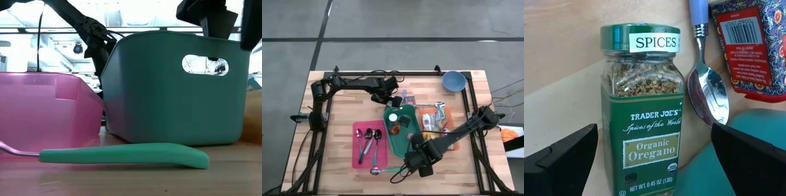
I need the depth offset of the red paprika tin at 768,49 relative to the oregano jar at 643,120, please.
about 2.9cm
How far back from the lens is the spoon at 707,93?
about 13.8cm
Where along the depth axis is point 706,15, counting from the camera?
about 12.8cm
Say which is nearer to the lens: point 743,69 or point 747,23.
point 747,23
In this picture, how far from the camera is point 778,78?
about 12.2cm
